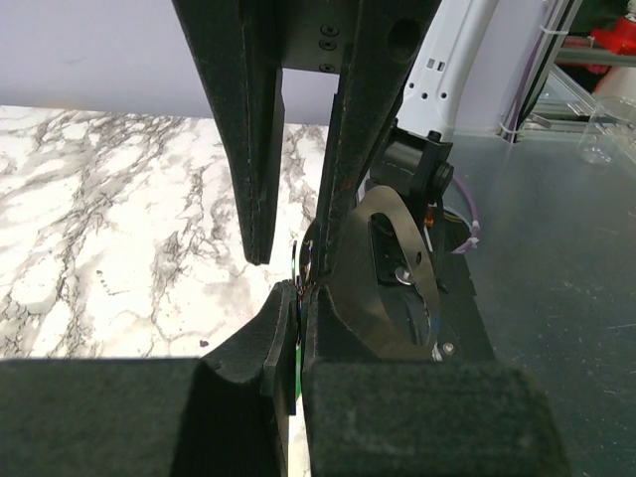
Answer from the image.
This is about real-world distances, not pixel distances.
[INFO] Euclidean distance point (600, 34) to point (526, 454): 1.470 m
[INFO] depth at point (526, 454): 0.029 m
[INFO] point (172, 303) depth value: 0.413 m
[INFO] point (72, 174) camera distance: 0.557 m
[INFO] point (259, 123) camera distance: 0.112 m
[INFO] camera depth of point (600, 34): 1.107 m
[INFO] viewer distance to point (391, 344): 0.203 m
